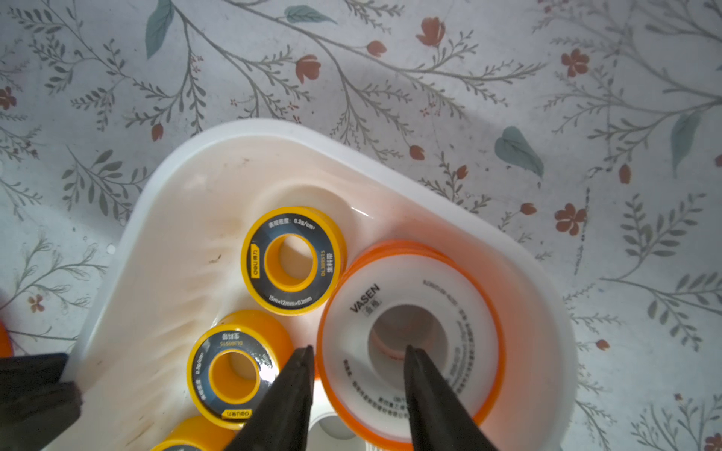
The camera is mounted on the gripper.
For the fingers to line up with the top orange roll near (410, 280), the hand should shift 20 mm right.
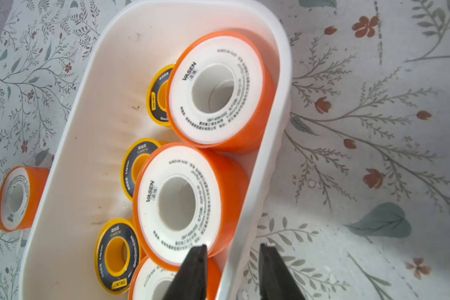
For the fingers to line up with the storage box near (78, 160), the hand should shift 128 mm left.
